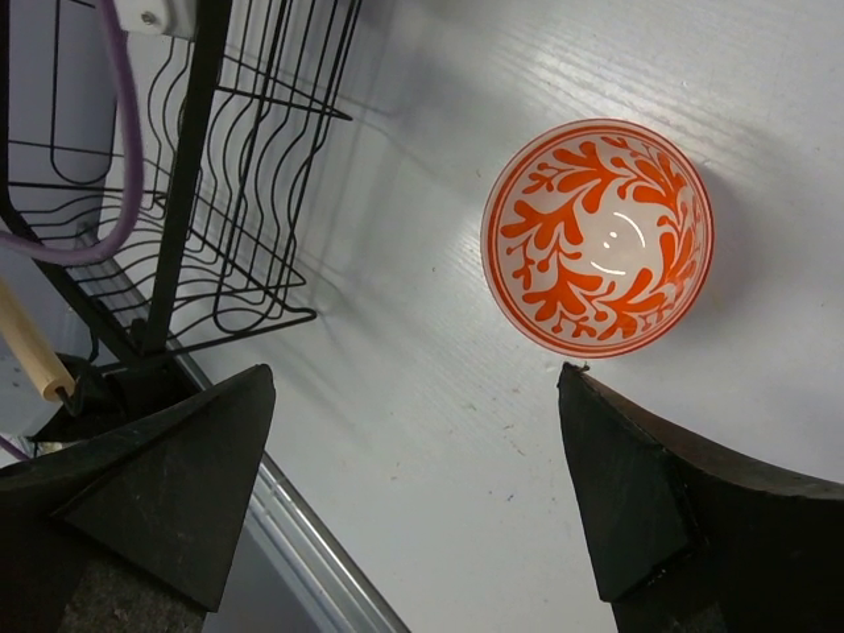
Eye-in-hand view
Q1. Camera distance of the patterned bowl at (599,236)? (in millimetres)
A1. 291 mm

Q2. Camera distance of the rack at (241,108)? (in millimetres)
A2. 477 mm

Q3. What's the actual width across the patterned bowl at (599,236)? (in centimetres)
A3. 11.3 cm

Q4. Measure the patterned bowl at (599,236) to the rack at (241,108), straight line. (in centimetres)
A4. 35.9 cm

